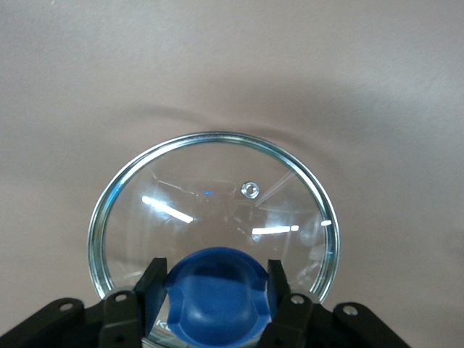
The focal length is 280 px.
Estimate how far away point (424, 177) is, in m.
0.28
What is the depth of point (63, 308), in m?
0.10
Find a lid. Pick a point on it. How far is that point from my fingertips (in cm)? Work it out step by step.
Where the fingertips would meet: pixel (216, 283), depth ≈ 16.4 cm
Lid: pixel (200, 191), depth ≈ 26.9 cm
Forward = object depth - fingertip depth = 26.9 - 16.4 = 10.5 cm
Right of the fingertips ≈ -2.2 cm
Down from the fingertips ≈ -4.8 cm
Straight-line distance = √(forward² + right² + down²) = √(10.5² + (-2.2)² + (-4.8)²) = 11.8 cm
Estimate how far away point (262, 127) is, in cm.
25.7
